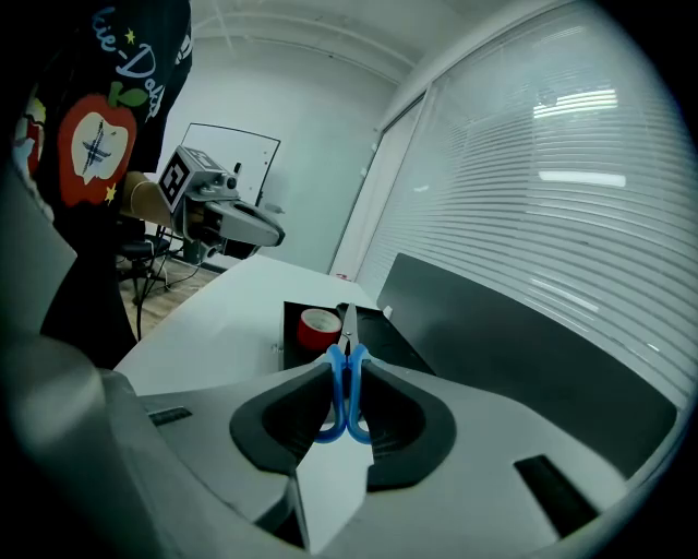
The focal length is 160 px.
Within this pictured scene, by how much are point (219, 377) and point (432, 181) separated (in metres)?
0.874

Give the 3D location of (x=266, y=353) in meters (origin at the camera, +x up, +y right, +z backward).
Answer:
(-0.132, -0.147, -0.260)

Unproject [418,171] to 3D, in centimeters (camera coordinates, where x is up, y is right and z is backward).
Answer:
(53.0, 34.1, -69.9)

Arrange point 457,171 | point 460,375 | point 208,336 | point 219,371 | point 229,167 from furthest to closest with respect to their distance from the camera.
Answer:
point 229,167, point 457,171, point 460,375, point 208,336, point 219,371

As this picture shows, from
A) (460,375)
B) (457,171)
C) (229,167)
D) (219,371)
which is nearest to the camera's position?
(219,371)

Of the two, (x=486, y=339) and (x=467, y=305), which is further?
(x=467, y=305)

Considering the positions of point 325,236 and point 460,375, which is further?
point 325,236

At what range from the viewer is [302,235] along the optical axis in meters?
1.747

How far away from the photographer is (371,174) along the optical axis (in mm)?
1616

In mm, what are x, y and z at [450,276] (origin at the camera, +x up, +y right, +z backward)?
(5, 253, -372)

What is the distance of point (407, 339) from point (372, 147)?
6.531 ft

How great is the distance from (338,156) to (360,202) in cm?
57.0

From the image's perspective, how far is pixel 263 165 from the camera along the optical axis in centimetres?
136.4

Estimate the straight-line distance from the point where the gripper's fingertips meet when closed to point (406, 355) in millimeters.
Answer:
237

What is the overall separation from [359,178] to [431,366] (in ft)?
6.082

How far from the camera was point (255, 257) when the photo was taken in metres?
0.721

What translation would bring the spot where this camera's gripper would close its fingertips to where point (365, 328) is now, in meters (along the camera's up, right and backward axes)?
(-0.054, 0.042, -0.240)

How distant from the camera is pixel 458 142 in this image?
480mm

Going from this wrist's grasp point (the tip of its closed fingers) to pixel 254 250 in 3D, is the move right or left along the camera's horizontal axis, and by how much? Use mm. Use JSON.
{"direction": "left", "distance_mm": 142}

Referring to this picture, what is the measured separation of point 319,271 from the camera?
1.891m

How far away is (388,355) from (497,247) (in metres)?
0.361

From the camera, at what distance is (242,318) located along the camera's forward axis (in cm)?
31.5

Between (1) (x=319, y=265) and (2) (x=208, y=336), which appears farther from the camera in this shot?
(1) (x=319, y=265)

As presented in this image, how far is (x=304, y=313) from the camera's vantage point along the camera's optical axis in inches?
13.45

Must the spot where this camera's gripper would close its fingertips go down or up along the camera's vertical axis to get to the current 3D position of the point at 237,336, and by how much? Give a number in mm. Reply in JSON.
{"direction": "down", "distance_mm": 55}

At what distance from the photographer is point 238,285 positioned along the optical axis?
427mm

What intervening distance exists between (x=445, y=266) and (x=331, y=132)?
1927mm
